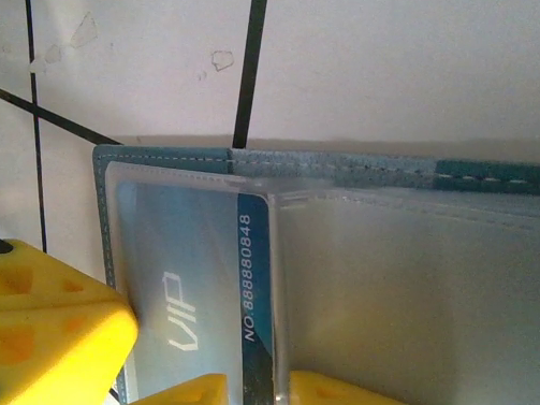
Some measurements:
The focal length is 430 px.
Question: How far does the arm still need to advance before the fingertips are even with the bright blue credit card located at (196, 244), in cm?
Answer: 2.0 cm

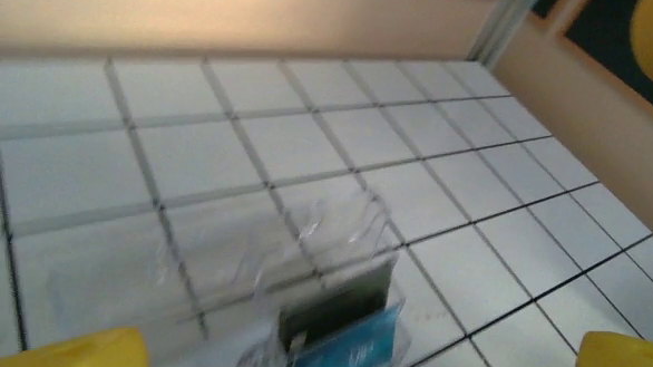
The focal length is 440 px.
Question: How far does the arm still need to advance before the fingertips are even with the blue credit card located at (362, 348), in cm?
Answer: 15.1 cm

